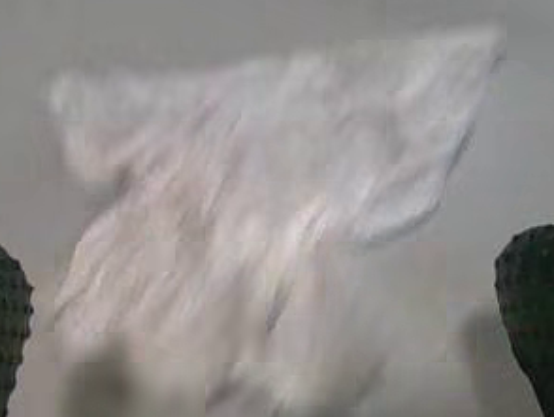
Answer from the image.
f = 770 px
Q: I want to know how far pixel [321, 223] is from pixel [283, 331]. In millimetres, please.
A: Pixel [283, 331] lies at a distance from pixel [321, 223] of about 31 mm.
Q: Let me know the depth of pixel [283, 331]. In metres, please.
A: The z-distance from the camera to pixel [283, 331] is 0.155 m.
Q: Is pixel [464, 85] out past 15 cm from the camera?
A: Yes
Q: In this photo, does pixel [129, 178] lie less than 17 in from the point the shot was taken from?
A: Yes
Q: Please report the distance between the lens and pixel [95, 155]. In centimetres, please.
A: The camera is separated from pixel [95, 155] by 20.6 cm.
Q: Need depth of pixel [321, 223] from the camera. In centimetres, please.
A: The depth of pixel [321, 223] is 17.6 cm.
